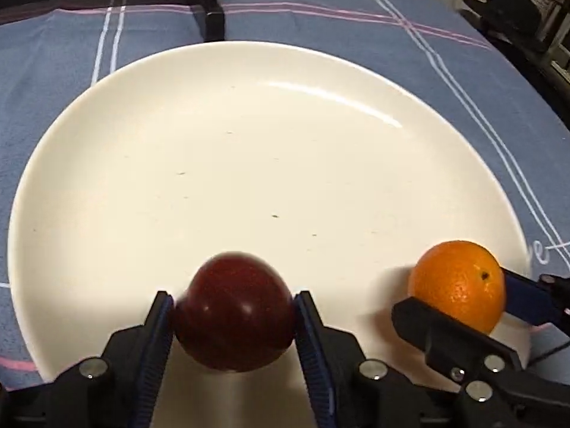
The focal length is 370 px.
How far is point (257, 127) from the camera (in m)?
0.212
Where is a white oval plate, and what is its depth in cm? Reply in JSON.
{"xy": [292, 157], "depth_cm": 20.3}
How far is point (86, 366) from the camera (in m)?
0.075
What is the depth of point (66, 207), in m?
0.150
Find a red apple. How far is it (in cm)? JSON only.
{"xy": [232, 318], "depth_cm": 10.1}
